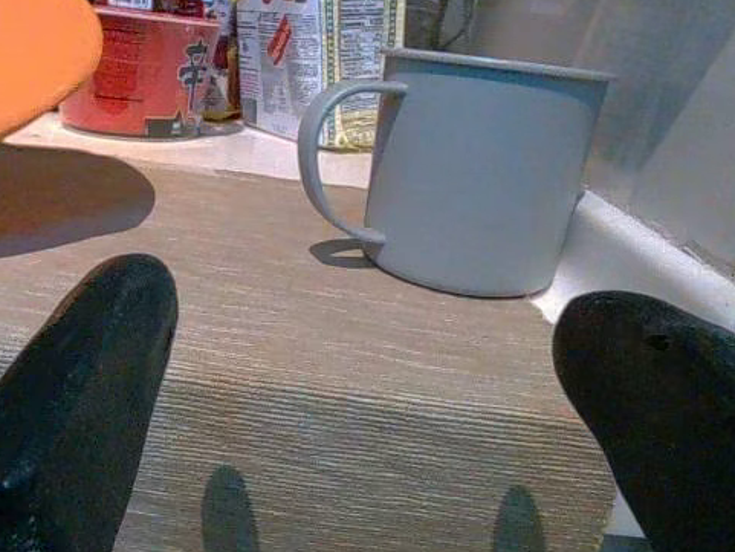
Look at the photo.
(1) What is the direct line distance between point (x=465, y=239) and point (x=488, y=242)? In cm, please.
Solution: 0.8 centimeters
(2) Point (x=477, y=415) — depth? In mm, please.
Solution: 155 millimeters
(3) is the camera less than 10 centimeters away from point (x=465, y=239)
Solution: no
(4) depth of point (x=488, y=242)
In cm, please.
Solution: 21.8 centimeters
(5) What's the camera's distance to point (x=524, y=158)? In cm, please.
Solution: 20.6 centimeters
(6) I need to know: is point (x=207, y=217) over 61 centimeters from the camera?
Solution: no
